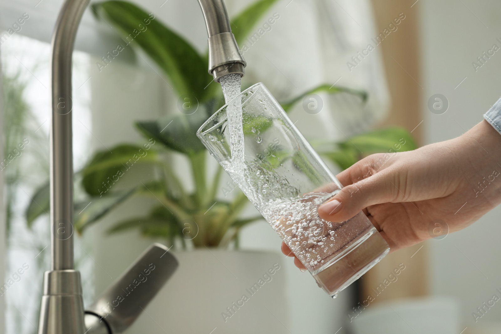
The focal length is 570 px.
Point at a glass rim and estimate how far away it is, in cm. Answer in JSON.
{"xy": [221, 110], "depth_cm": 39.5}
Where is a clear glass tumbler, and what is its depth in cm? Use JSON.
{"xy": [293, 191], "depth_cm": 39.6}
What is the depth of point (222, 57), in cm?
37.6
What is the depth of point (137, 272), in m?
0.50
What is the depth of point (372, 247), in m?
0.41
